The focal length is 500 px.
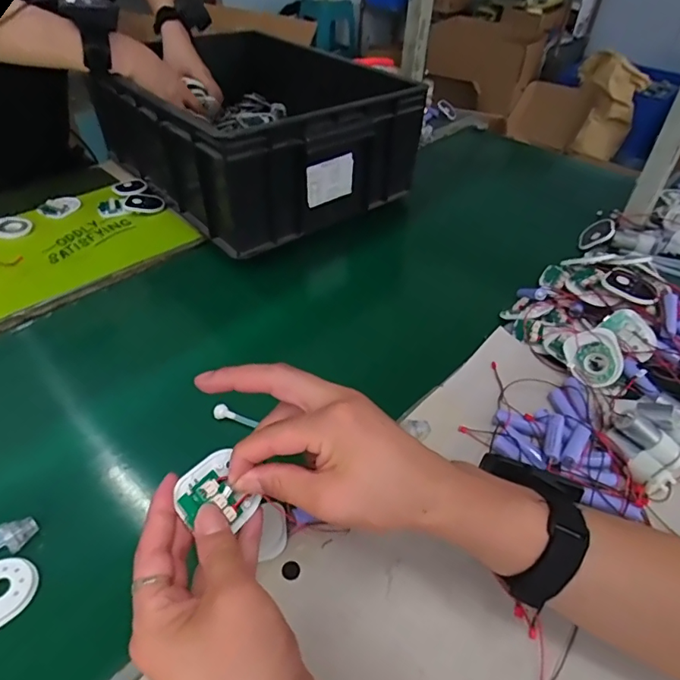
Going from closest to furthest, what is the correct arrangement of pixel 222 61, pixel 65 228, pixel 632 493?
pixel 632 493 < pixel 65 228 < pixel 222 61

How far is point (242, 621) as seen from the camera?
0.24 metres

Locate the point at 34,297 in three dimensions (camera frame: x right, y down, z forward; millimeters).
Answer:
(-381, -53, 622)

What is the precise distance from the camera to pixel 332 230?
2.598ft

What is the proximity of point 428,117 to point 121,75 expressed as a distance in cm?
69.4

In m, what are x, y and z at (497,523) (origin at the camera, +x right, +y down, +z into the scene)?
(0.094, 0.110, 0.298)

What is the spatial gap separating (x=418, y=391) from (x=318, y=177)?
17.77 inches

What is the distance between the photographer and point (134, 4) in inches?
37.82

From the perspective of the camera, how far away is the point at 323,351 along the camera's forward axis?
88.2 centimetres

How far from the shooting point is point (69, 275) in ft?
2.18

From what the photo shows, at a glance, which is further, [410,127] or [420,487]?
[410,127]

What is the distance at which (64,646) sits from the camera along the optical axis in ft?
1.33

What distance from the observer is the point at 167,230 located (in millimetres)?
748

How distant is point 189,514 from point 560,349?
419 mm

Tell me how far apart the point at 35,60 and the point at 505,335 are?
760 millimetres

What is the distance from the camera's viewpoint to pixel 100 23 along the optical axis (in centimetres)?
69.0

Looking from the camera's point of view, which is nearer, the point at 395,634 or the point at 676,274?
the point at 395,634

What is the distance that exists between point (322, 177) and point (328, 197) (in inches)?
1.42

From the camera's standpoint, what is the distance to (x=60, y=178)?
1.06 meters

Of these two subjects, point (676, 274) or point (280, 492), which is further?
point (676, 274)

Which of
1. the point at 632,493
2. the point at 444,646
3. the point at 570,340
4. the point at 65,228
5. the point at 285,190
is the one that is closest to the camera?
the point at 444,646

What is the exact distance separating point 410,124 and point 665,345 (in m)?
0.46

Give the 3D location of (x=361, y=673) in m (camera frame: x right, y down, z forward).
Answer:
(0.015, 0.225, 0.336)
